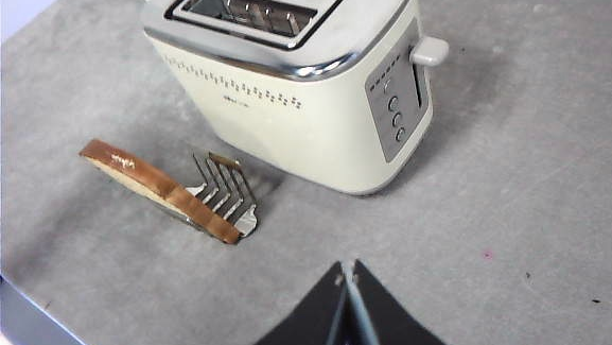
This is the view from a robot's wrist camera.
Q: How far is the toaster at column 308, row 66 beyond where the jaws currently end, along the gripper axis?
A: About 25.1 centimeters, forward only.
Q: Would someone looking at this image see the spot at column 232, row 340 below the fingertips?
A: Yes.
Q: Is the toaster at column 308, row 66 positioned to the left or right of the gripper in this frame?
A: For the toaster at column 308, row 66, it's left.
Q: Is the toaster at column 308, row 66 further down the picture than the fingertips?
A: No.
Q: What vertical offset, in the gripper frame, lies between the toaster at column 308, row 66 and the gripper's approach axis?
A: Should be 2.4 centimeters up.
